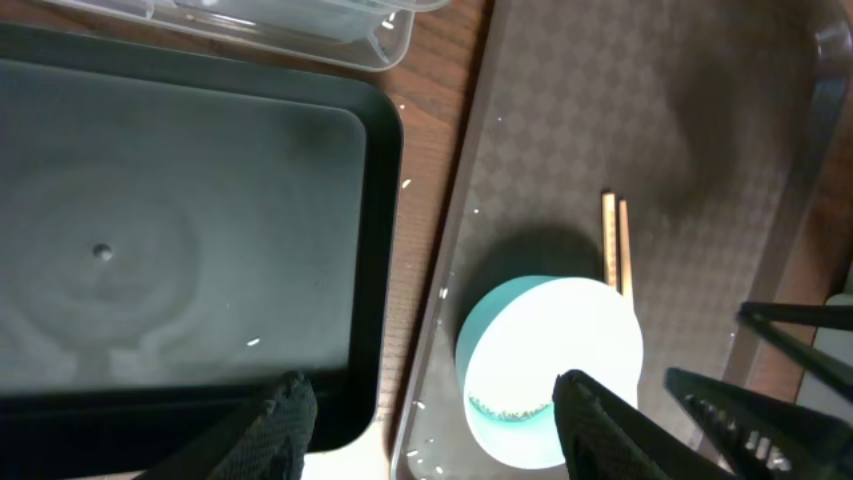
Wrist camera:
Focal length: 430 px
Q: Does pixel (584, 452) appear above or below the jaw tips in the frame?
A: Pixel (584, 452) appears below the jaw tips in the frame.
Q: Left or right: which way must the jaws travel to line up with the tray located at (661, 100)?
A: Right, no doubt.
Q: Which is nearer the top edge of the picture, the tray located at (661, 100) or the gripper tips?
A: The tray located at (661, 100) is nearer the top of the picture than the gripper tips.
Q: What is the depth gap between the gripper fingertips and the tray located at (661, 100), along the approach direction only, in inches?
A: About 9.3 inches, forward only.
